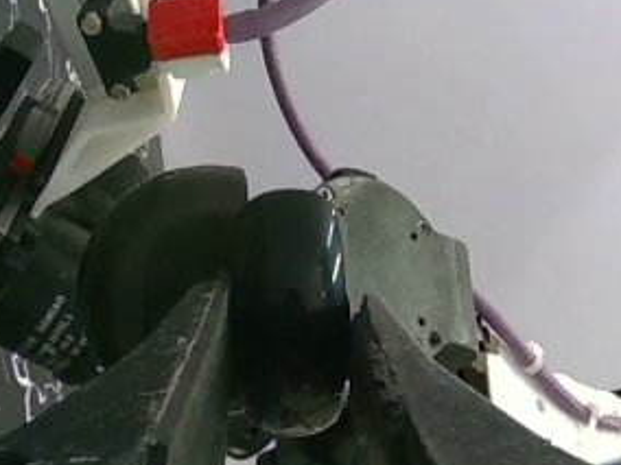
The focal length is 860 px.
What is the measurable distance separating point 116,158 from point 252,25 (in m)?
0.05

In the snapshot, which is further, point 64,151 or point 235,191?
point 64,151

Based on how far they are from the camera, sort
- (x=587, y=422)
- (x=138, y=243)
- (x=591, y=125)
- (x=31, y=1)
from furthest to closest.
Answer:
(x=591, y=125)
(x=31, y=1)
(x=587, y=422)
(x=138, y=243)

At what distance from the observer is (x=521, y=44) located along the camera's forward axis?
879 millimetres

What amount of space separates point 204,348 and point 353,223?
0.13 m

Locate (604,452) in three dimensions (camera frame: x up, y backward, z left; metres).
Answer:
(-0.100, -0.397, -0.134)

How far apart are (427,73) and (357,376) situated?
0.80 metres

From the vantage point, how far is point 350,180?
24.4cm

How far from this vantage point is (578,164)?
88.8 cm

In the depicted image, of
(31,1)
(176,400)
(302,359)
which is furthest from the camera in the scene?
(31,1)

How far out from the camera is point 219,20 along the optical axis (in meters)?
0.21

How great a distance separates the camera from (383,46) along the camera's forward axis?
0.89 m

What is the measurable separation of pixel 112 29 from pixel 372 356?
0.13 meters

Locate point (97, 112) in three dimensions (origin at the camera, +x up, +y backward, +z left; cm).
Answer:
(3.2, -22.7, 5.7)

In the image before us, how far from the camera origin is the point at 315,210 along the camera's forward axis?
0.14 m

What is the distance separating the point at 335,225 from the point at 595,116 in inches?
31.35

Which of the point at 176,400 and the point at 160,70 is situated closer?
the point at 176,400

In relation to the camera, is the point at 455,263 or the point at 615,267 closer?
the point at 455,263

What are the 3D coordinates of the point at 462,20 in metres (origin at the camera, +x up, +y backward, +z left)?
(0.220, -0.882, -0.157)

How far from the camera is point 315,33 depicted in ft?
2.95

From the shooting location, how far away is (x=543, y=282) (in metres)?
0.91

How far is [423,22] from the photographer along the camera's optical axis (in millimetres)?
887
